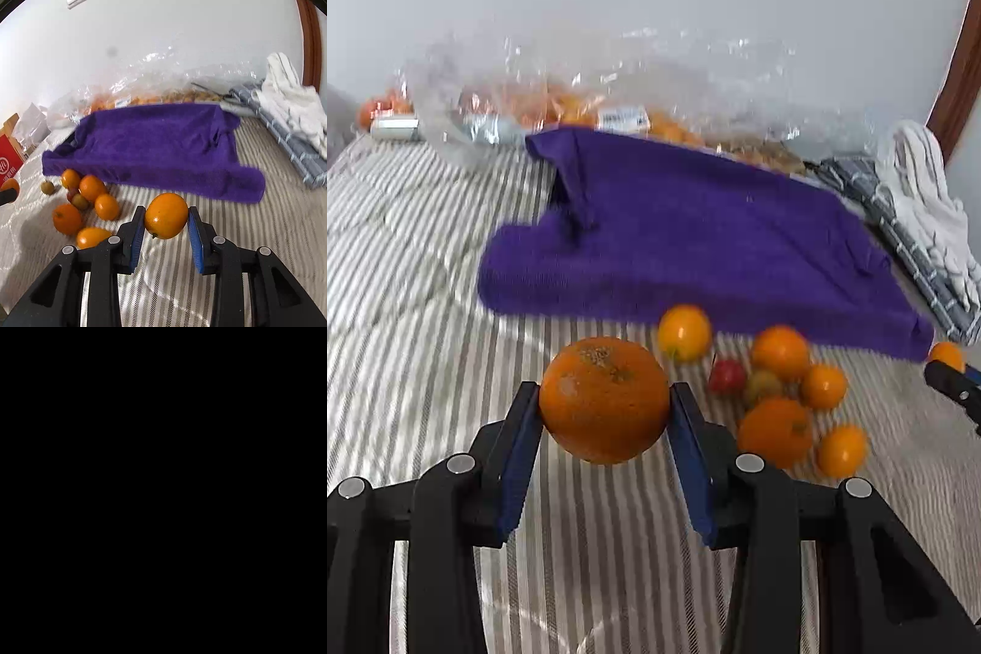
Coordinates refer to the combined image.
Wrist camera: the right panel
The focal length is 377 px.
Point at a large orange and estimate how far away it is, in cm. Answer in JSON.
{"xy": [603, 399], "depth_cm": 9.8}
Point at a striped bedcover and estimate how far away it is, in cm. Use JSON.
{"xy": [365, 336], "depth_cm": 19.2}
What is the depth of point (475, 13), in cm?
36.4
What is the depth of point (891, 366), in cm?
26.1
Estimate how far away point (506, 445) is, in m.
0.084
